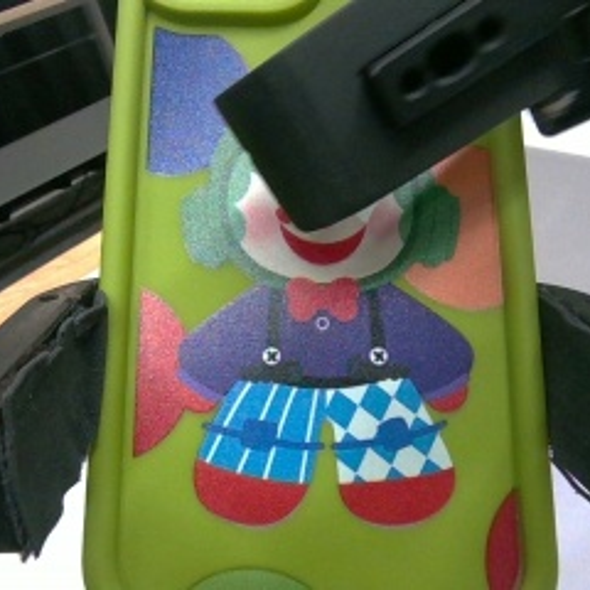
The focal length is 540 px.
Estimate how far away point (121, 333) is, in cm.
8.2
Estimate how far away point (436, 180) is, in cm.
8.6
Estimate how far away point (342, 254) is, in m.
0.084
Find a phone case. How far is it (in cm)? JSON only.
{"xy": [318, 458], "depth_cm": 7.8}
